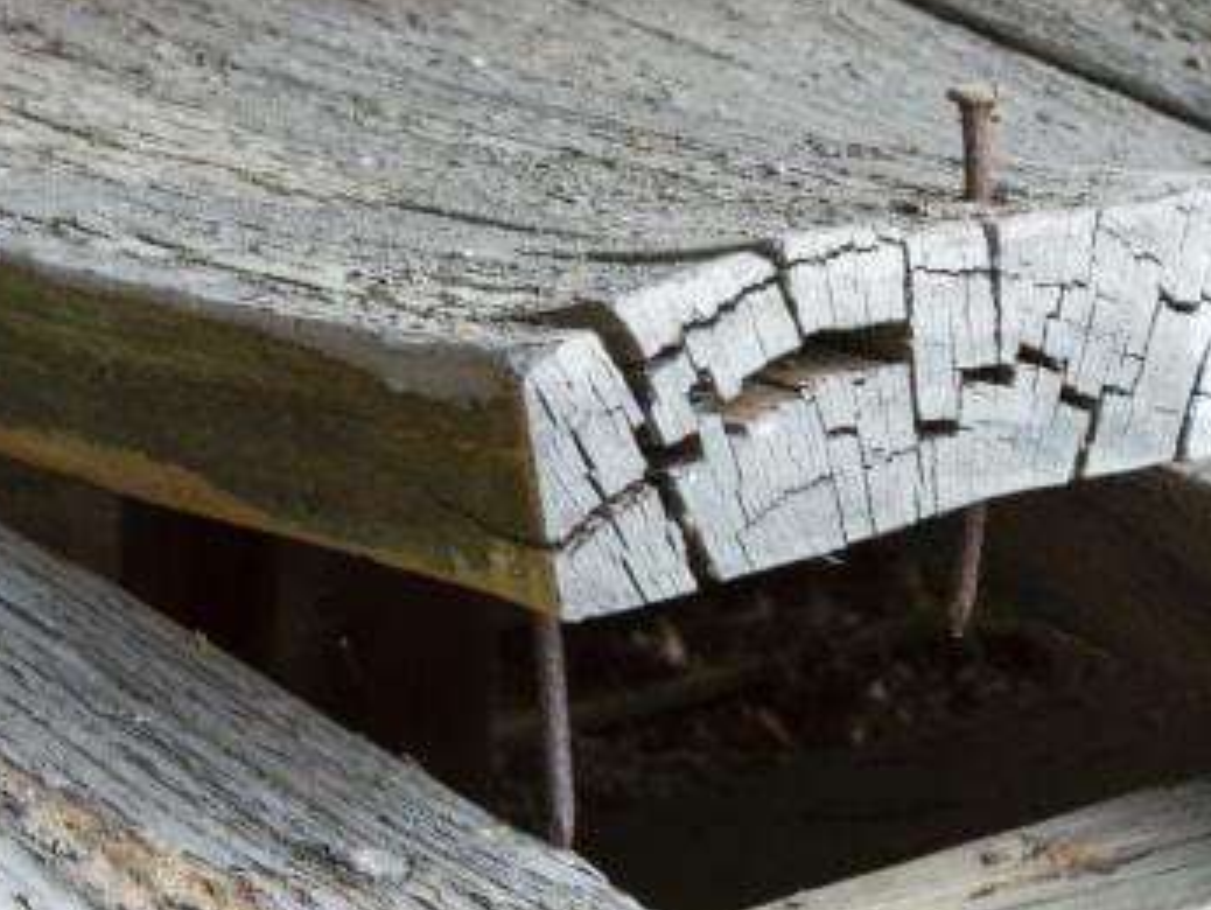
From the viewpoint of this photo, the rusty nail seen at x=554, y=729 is 31 in away.
